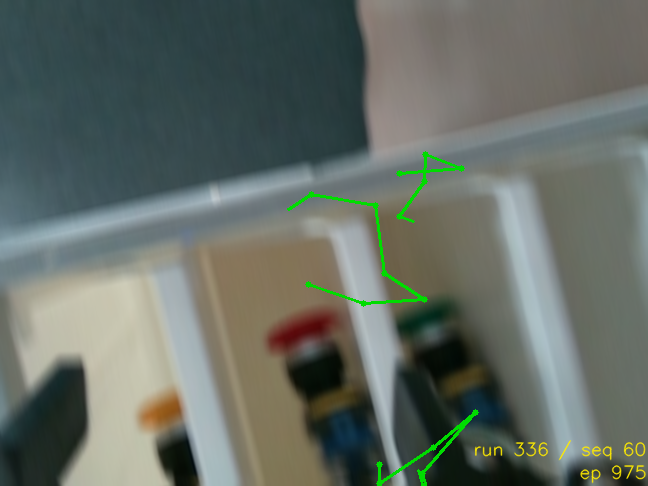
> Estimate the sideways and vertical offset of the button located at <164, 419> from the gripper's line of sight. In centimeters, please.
left: 3.9 centimeters, then down: 5.0 centimeters
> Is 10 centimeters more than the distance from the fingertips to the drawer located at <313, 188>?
yes
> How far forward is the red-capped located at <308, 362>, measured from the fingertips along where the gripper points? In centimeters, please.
about 9.9 centimeters
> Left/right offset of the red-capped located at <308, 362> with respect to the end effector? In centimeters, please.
right: 2.6 centimeters
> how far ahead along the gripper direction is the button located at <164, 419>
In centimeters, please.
about 8.3 centimeters
